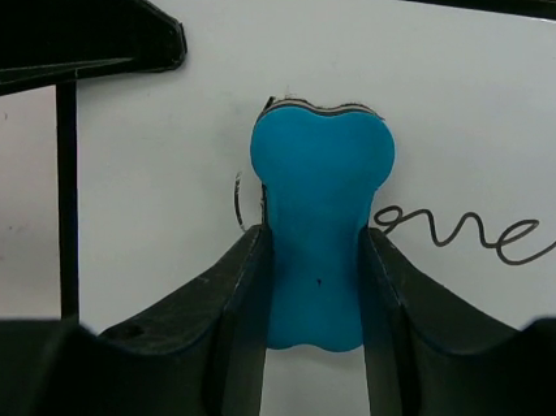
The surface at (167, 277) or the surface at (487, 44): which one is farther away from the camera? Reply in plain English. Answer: Between the surface at (167, 277) and the surface at (487, 44), the more distant from the lens is the surface at (167, 277).
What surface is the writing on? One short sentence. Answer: The writing is on a white, whiteboard-like surface.
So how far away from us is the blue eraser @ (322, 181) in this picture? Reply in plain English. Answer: Relative to the camera, the blue eraser @ (322, 181) sits at a depth of 13.8 centimetres.
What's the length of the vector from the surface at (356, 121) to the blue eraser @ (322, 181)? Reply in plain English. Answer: A string stretched from the surface at (356, 121) to the blue eraser @ (322, 181) would measure 1.8 centimetres.
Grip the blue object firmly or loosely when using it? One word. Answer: Firmly
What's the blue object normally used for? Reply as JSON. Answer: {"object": "blue eraser", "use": "wiping off marker writing"}
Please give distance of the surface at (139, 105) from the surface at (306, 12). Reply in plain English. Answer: The vector from the surface at (139, 105) to the surface at (306, 12) has a length of 5.5 centimetres.
